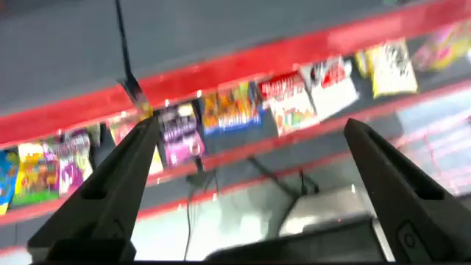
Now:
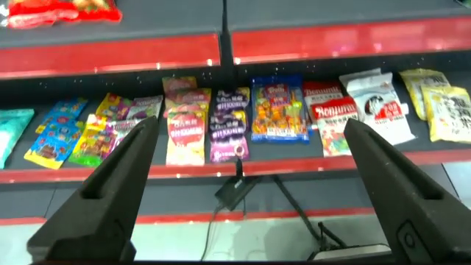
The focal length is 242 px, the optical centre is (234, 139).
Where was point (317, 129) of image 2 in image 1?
[268, 109]
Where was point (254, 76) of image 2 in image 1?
hidden
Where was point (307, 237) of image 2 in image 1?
[280, 193]
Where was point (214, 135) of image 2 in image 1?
[166, 137]
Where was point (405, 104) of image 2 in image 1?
[348, 64]
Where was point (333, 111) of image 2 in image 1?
[281, 85]
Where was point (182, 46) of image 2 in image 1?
[85, 107]
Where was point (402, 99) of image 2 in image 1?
[346, 55]
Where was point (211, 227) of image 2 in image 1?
[190, 208]
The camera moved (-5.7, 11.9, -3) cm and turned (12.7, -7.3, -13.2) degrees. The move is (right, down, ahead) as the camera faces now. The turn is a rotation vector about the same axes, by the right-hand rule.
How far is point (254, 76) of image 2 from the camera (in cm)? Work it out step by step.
In image 1: hidden, so can't triangulate
Estimated depth: about 76.5 cm
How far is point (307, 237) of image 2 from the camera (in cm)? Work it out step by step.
In image 1: (280, 193)
Lens distortion: small
With the camera's turn undone = (280, 193) rotated by (-12.7, 7.3, 13.2) degrees = (296, 270)
Parallax in y = 270 - 237 = 33 px
Pixels from centre = 270 - 139 = 131 px
Depth = (focal length * move down - pixels from centre * move ahead) / parallax = (242 * 11.9 - 131 * (-3)) / 33 = (2879.8 - (-393)) / 33 = 3272.8 / 33 = 99.2 cm
